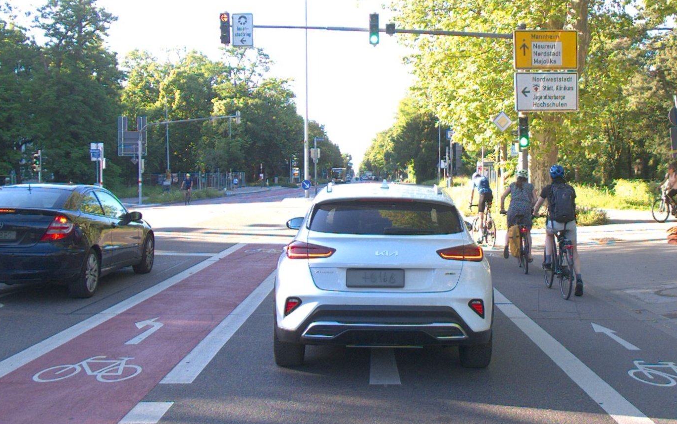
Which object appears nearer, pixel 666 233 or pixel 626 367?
pixel 626 367

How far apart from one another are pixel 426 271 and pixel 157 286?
6.56 m

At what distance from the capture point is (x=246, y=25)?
22623 mm

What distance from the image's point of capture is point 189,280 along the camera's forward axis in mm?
12423

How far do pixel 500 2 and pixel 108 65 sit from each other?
49.4m

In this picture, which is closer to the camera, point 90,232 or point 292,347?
point 292,347

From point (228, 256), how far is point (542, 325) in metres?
8.66

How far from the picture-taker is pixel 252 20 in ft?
74.2

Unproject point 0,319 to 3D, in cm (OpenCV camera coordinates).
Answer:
(-366, 111, 905)

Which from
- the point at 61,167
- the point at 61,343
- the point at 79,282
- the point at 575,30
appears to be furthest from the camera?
the point at 61,167

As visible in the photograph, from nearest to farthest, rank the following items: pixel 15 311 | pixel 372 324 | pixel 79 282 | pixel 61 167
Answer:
1. pixel 372 324
2. pixel 15 311
3. pixel 79 282
4. pixel 61 167

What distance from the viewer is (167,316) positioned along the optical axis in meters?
9.28

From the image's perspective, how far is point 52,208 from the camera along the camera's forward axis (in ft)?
33.0

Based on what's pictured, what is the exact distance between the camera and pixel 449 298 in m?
6.01

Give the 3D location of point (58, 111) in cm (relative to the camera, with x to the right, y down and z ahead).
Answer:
(-2196, -752, 6443)

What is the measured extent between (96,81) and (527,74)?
52.8 metres

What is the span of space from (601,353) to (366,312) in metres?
2.58

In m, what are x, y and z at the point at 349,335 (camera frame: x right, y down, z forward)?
(0.09, 0.90, 6.14)

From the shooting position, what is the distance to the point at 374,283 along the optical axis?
6029mm

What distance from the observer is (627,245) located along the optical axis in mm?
16794

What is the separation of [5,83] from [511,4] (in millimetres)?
49548

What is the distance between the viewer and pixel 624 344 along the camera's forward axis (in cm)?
762

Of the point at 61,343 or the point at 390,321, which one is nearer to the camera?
the point at 390,321
